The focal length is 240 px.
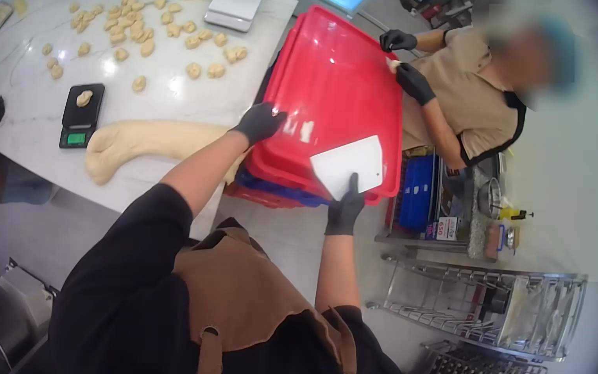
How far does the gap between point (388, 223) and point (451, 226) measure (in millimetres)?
690

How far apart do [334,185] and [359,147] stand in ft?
0.38

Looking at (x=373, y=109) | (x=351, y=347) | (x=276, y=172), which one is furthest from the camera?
(x=373, y=109)

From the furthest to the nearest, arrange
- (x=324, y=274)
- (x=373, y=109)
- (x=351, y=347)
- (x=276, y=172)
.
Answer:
(x=373, y=109), (x=276, y=172), (x=324, y=274), (x=351, y=347)

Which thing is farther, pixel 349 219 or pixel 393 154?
pixel 393 154

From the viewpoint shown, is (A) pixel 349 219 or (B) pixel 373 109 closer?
(A) pixel 349 219

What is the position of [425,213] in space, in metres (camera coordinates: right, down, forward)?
(1.020, 0.213, 1.739)

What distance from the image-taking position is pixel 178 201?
35.8 cm

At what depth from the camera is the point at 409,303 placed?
2.13 metres

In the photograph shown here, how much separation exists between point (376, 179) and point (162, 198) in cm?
49.2

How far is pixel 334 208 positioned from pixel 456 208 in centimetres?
176.9

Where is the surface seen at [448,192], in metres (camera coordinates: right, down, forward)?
(1.304, 0.047, 1.813)

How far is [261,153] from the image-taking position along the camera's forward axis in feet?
1.85

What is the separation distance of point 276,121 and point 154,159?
327 mm

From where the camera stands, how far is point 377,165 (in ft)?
1.98

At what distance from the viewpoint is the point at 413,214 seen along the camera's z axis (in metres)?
1.83

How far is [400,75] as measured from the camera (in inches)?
25.25

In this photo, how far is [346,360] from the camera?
0.23 m

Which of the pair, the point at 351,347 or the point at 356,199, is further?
the point at 356,199

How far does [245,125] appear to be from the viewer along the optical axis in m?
0.51

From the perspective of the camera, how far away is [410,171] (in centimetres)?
198.7

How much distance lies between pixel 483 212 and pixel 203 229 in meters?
1.46

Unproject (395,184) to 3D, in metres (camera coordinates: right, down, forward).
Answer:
(0.286, -0.009, 0.675)
